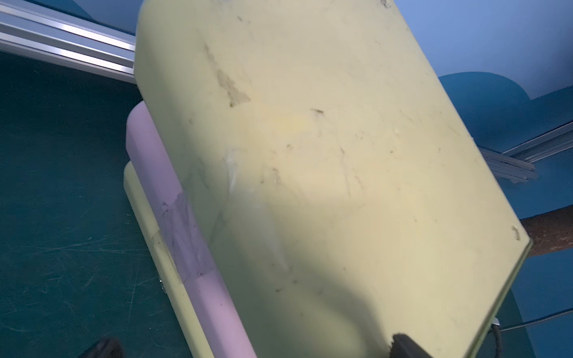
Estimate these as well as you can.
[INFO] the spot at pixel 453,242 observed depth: 14.8 centimeters
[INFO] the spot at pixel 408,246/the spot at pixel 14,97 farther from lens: the spot at pixel 14,97
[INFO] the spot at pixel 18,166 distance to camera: 23.1 centimeters
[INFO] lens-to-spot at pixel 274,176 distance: 10.2 centimeters
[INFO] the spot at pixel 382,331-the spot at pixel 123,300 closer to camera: the spot at pixel 382,331
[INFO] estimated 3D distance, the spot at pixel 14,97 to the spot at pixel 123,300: 22.6 centimeters
